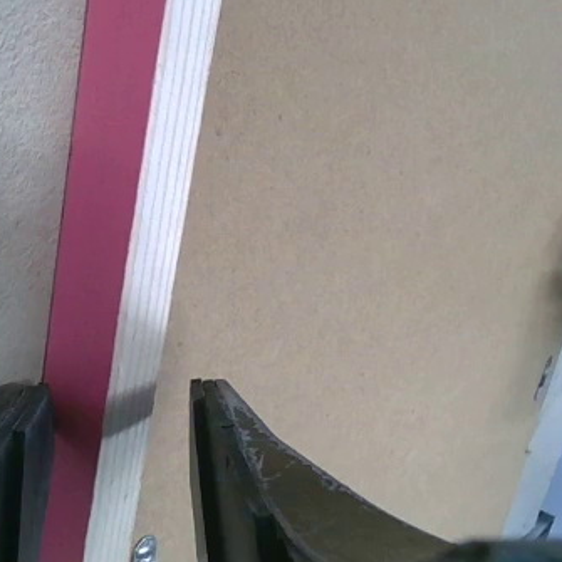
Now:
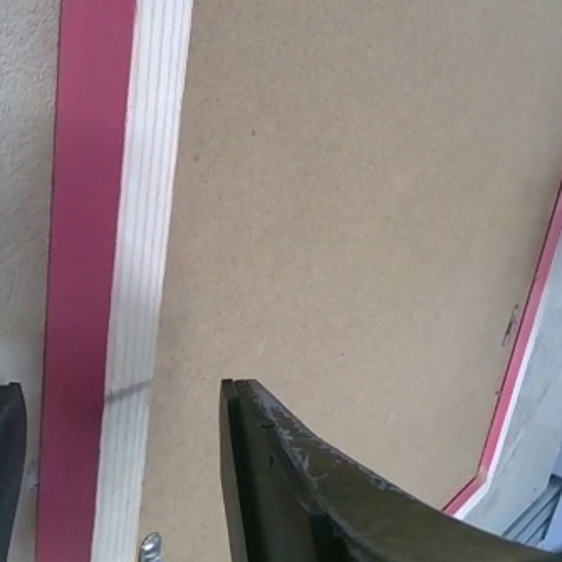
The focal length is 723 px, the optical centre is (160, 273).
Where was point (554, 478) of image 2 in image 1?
[542, 515]
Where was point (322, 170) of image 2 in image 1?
[352, 175]
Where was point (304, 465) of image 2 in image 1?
on the gripper
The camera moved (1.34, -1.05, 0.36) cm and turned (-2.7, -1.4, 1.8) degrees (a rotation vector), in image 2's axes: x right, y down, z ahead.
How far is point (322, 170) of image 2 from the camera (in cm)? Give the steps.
Same point in image 1: (352, 175)
Lens distortion: small
With the camera's turn undone = (352, 175) rotated by (2.7, 1.4, -1.8) degrees = (369, 133)
Disparity in x = 369 - 322 = 47 px
Pixels from centre = 369 - 160 = 209 px
Depth = (focal length * move right - pixels from centre * move ahead) / disparity = (723 * 1.34 - 209 * 0.36) / 47 = (968.82 - 75.24) / 47 = 893.58 / 47 = 19.0 cm
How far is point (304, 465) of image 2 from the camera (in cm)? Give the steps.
Same point in image 1: it moves with the camera, so can't triangulate
Depth ~ 9.7 cm
